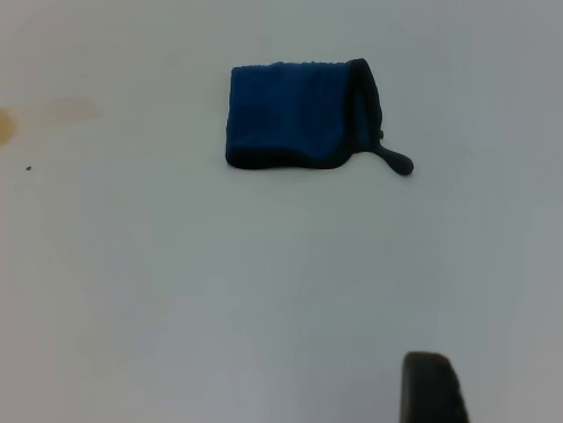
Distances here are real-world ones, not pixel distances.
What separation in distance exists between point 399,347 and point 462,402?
5.3cm

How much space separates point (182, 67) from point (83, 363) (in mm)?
278

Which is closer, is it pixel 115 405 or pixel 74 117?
pixel 115 405

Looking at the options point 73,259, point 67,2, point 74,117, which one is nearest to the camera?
point 73,259

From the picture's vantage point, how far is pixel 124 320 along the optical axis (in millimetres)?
497

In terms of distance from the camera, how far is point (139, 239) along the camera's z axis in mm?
532

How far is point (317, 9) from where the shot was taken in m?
0.67

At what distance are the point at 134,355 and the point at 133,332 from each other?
1.7 centimetres

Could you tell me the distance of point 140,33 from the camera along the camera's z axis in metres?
0.66

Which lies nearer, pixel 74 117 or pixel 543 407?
pixel 543 407

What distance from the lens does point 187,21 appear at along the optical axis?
0.66m

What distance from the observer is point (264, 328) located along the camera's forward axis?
48.9cm

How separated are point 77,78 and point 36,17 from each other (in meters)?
0.09

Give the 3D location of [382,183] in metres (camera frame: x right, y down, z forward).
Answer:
(0.080, -0.022, 0.552)

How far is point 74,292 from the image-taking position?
20.11 inches

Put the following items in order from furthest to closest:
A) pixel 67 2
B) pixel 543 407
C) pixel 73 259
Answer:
1. pixel 67 2
2. pixel 73 259
3. pixel 543 407

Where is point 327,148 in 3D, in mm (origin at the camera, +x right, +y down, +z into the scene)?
(36, -50, 560)

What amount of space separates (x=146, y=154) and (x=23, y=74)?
149 mm

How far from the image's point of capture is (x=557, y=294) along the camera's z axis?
1.628ft

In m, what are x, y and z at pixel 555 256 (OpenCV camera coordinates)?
(0.199, 0.033, 0.513)

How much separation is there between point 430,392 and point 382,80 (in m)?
0.53

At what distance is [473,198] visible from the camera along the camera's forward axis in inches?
21.34

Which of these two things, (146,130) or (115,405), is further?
(146,130)
